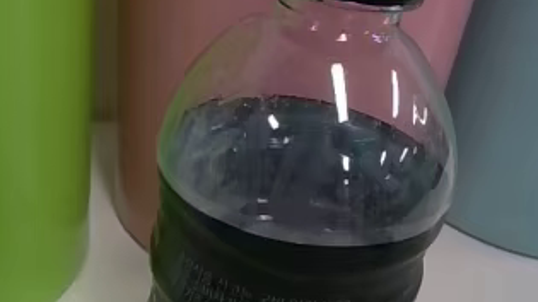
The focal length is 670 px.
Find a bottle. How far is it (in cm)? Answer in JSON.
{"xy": [304, 183], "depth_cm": 13.0}
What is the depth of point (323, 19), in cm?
13.1
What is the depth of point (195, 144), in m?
0.139
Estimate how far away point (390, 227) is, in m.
0.134
